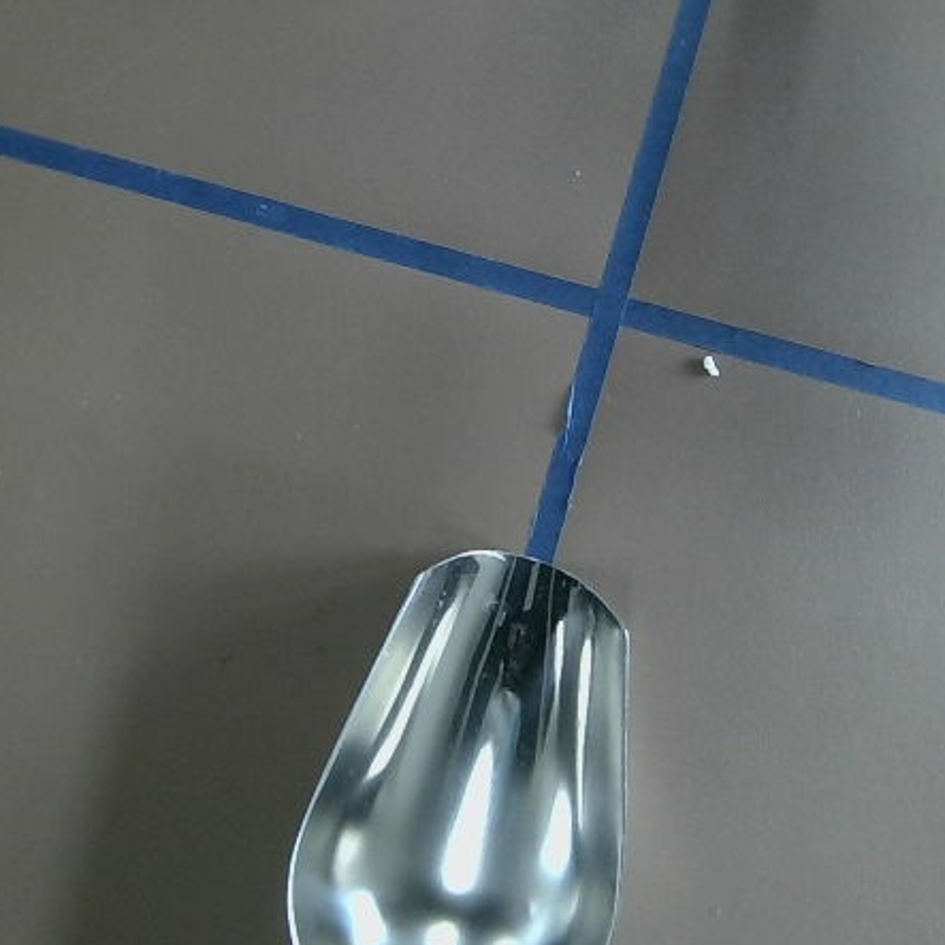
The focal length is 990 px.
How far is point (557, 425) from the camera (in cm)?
33.4
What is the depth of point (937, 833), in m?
0.328
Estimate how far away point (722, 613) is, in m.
0.331
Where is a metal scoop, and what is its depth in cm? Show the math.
Pixel: (461, 837)
Edges: (329, 760), (623, 765)
Size in the image = √((623 − 329)² + (765 − 760)²) = 294 px
True size ≈ 9.3 cm
Distance from the camera = focal length × true size / size in the image = 990 × 9.3 / 294 = 31.3 cm
